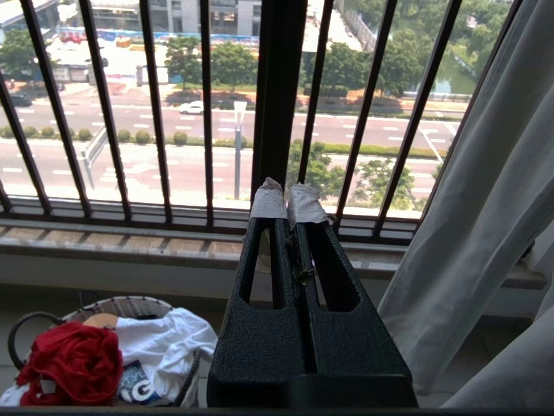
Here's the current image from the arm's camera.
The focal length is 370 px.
In this picture, how far from the camera is pixel [103, 90] (centimeters)?
89.4 cm.

Is pixel [491, 175] set back farther from the camera than pixel [90, 362]?
no

Does the camera see pixel [417, 122] at a greater distance than pixel [59, 239]?
no

Report the point-to-point distance between pixel [477, 248] and pixel [90, 362]. I need it in centimeters.
Around 71.8 cm, point to point.

Compare pixel [477, 248] with pixel [368, 41]: which one is closer to the camera?
Looks like pixel [477, 248].

Next, the distance between pixel [368, 41] and pixel [491, 175]. I need it in centimeters.
About 44.3 cm, straight-line.

